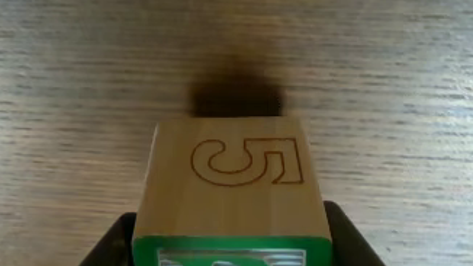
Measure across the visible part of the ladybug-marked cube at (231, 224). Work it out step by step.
True size ≈ 2.9 cm
Endpoints: (137, 224), (327, 224)
Size in the image = 327 − 137 = 190 px
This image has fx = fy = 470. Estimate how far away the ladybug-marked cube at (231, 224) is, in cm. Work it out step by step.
Distance = focal length × true size ÷ size in the image = 470 × 2.9 ÷ 190 = 7.2 cm
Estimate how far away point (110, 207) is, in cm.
12.3
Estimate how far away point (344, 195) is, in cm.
11.5
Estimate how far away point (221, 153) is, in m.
0.087
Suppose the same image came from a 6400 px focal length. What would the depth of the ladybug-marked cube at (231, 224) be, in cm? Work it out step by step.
Distance = focal length × true size ÷ size in the image = 6400 × 2.9 ÷ 190 = 97.7 cm
